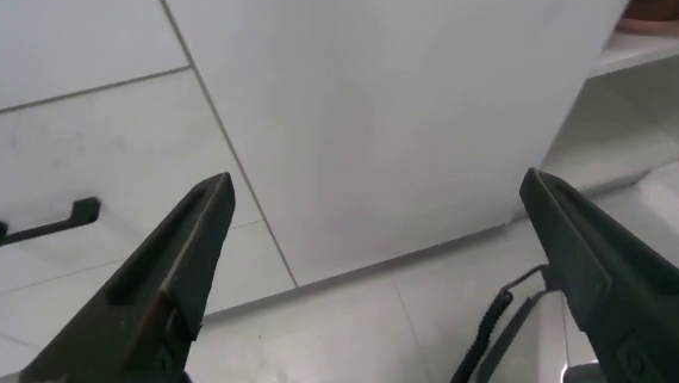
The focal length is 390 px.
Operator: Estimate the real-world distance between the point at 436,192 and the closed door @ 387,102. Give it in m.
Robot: approximately 0.204 m
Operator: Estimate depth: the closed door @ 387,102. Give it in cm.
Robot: approximately 35.5 cm
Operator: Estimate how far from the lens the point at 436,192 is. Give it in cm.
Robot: approximately 52.1 cm
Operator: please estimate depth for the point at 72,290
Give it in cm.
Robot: approximately 45.9 cm
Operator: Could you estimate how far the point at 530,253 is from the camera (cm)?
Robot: approximately 74.5 cm
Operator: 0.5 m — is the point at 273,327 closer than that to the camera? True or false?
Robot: false
